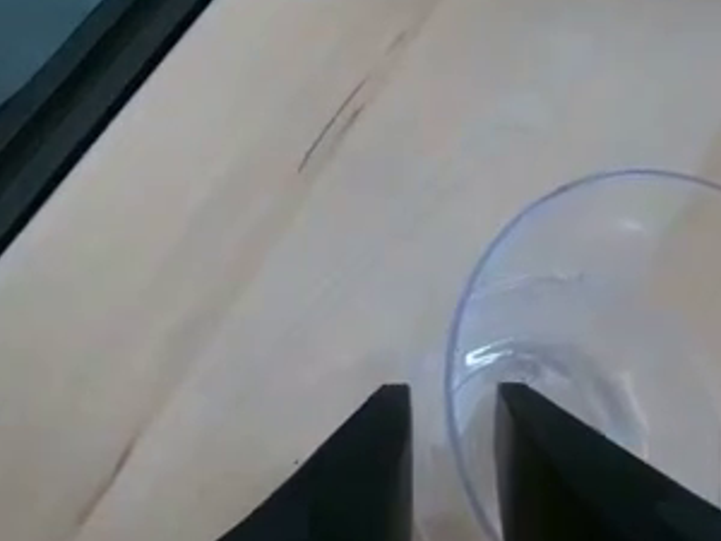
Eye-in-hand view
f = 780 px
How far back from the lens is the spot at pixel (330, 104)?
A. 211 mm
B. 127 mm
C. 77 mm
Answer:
A
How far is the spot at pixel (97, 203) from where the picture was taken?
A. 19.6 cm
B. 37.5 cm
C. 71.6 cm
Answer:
A
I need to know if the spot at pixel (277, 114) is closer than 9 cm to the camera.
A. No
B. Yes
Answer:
A
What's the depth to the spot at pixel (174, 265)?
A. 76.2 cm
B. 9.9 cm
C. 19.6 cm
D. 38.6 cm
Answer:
C
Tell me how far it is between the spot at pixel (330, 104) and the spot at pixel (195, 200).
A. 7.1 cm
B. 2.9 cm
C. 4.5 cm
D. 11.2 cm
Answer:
C
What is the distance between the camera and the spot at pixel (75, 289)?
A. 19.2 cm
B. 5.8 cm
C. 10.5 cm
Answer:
A
